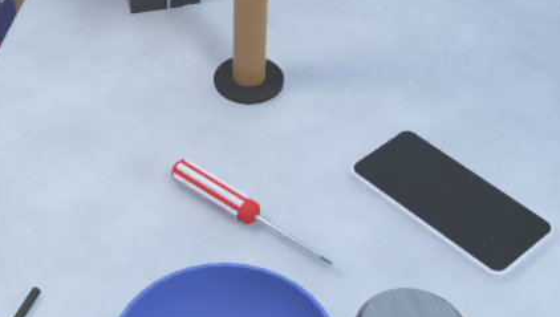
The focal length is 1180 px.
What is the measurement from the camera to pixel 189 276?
792 millimetres

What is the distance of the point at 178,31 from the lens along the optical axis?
3.482 feet

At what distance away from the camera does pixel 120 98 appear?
3.257 feet

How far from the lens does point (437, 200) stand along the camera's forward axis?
2.981ft

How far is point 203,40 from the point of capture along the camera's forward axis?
3.455ft

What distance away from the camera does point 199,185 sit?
0.901 metres

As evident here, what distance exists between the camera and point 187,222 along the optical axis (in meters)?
0.894

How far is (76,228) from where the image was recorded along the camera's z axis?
0.885m

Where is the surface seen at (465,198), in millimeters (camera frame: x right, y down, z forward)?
(142, 30, 912)

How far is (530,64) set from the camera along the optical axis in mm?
1044
